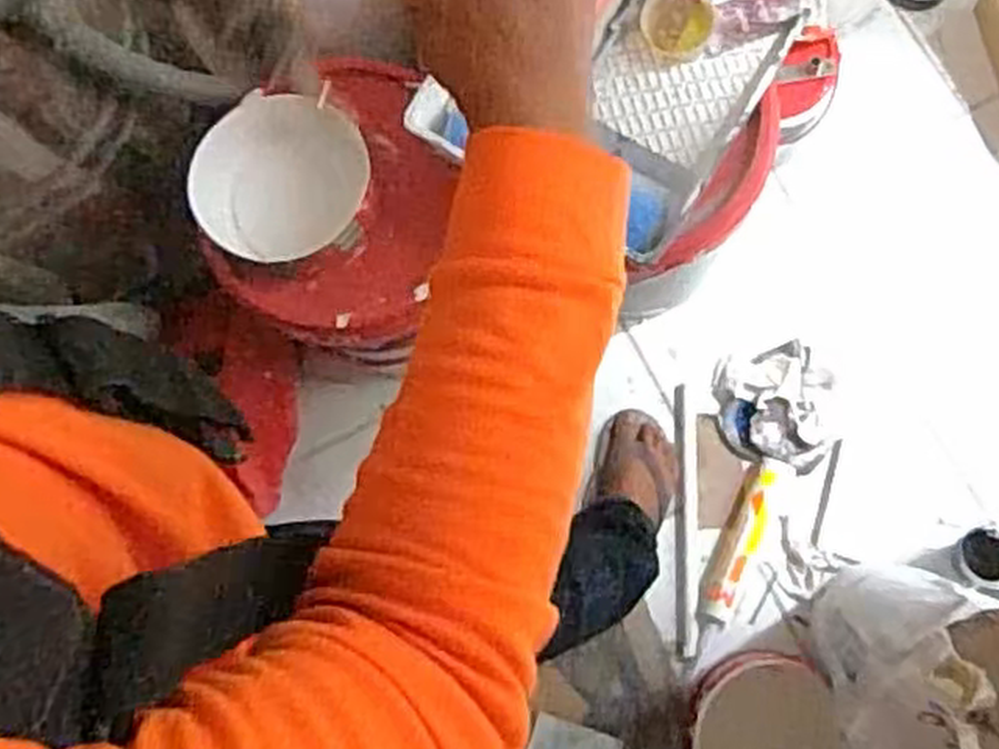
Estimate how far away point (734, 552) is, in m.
1.23
